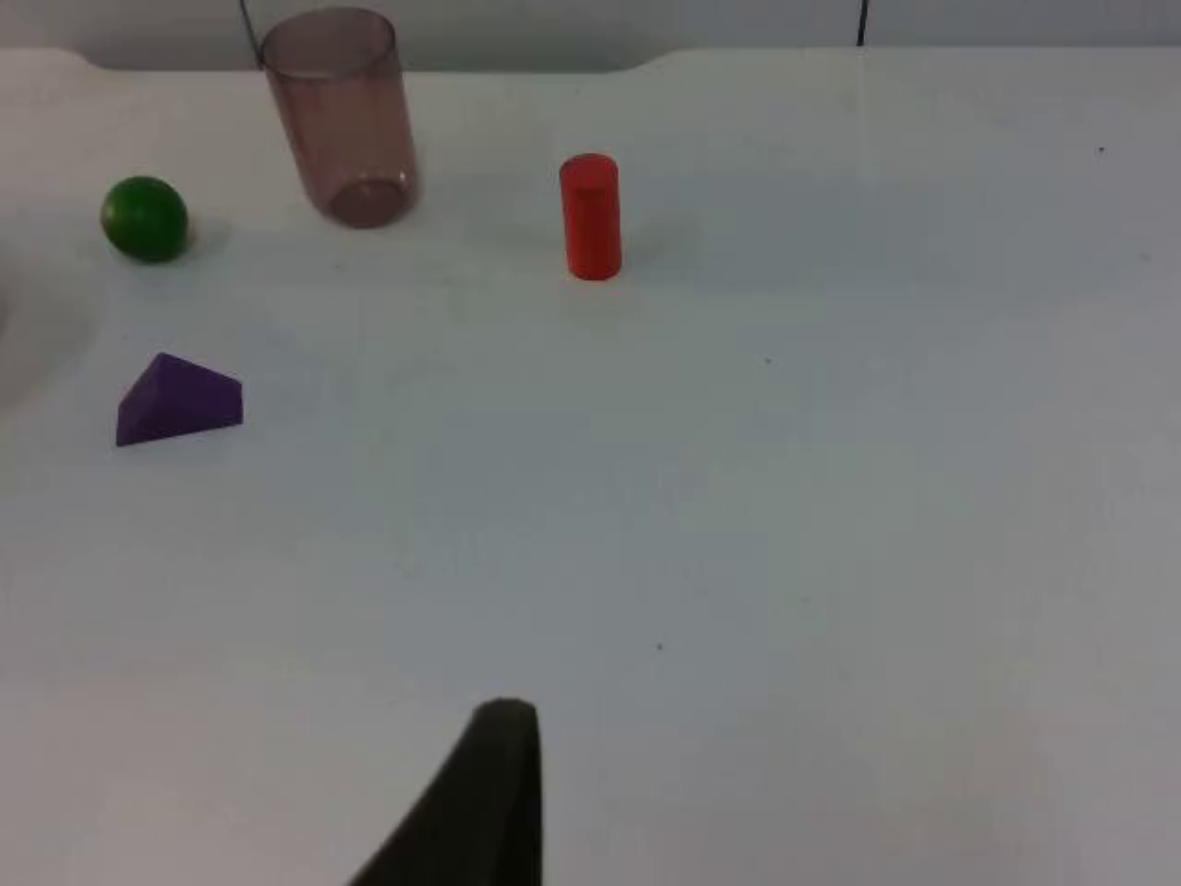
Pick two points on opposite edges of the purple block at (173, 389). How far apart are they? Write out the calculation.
Real size ≈ 3.7 cm
Endpoints: (167, 356), (182, 434)
Size in the image = √((182 - 167)² + (434 - 356)²) = 79 px
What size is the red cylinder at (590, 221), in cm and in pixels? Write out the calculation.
Real size ≈ 6.4 cm
Endpoints: (587, 154), (594, 279)
Size in the image = √((594 - 587)² + (279 - 154)²) = 125 px
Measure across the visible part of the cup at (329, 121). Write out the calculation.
Real size ≈ 6.3 cm
Endpoints: (286, 129), (406, 108)
Size in the image = √((406 - 286)² + (129 - 108)²) = 122 px
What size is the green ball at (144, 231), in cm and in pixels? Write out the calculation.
Real size ≈ 4.4 cm
Endpoints: (144, 178), (144, 261)
Size in the image = 261 - 178 = 83 px
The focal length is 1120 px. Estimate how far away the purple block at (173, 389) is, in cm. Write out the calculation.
Distance from the camera = focal length × real size / size in the image = 1120 × 3.7 / 79 = 52.5 cm
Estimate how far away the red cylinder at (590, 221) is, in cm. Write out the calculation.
Distance from the camera = focal length × real size / size in the image = 1120 × 6.4 / 125 = 57.3 cm
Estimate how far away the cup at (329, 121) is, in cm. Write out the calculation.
Distance from the camera = focal length × real size / size in the image = 1120 × 6.3 / 122 = 57.8 cm
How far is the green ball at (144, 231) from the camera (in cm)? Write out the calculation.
Distance from the camera = focal length × real size / size in the image = 1120 × 4.4 / 83 = 59.4 cm
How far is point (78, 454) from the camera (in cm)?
53.1
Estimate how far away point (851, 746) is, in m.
0.415
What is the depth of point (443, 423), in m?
0.533
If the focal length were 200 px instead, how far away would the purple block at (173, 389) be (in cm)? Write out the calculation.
Distance from the camera = focal length × real size / size in the image = 200 × 3.7 / 79 = 9.4 cm
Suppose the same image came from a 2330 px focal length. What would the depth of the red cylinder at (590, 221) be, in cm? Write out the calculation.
Distance from the camera = focal length × real size / size in the image = 2330 × 6.4 / 125 = 119.3 cm
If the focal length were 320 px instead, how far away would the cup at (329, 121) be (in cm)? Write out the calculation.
Distance from the camera = focal length × real size / size in the image = 320 × 6.3 / 122 = 16.5 cm
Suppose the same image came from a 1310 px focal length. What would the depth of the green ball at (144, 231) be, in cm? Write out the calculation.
Distance from the camera = focal length × real size / size in the image = 1310 × 4.4 / 83 = 69.4 cm
